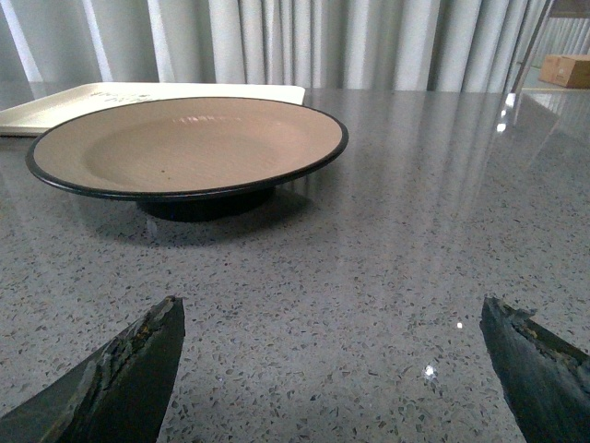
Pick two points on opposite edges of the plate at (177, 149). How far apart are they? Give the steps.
True size: about 20.6 cm
Opposite edges: (27, 161), (346, 136)
Size in pixels = sqrt((346 - 27)^2 + (161 - 136)^2) = 320 px
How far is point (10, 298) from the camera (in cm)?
18.8
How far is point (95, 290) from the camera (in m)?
0.194
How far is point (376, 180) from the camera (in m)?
0.325
